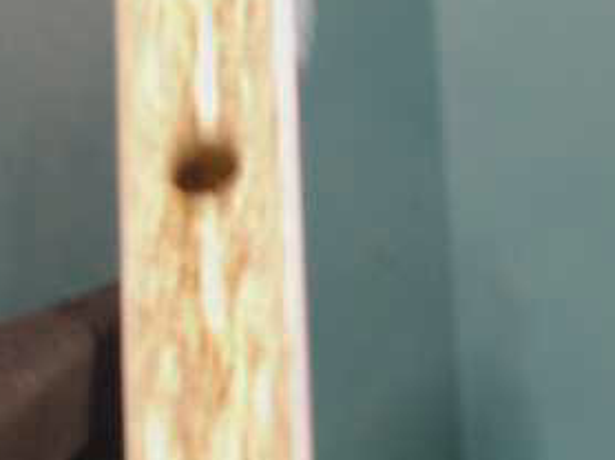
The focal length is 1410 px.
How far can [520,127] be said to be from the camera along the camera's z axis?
7.38 inches

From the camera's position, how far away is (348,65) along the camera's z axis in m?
0.190

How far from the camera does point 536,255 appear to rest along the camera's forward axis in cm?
18.4

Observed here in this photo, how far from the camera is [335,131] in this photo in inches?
7.42

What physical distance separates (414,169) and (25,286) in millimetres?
53

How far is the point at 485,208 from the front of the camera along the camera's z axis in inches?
7.27

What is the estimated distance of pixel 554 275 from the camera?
0.601 ft

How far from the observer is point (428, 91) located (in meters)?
0.190

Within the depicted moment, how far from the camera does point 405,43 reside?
0.627ft

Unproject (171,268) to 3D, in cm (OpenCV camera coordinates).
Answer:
(-1.2, 0.3, 12.3)

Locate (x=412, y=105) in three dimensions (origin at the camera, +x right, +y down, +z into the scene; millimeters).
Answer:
(14, -17, 189)

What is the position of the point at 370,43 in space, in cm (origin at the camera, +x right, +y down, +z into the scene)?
(0.9, -2.5, 19.1)

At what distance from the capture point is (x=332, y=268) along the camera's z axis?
185mm

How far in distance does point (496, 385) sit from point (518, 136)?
0.110 ft

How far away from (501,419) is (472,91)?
4.4 cm

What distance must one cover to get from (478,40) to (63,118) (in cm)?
5.6
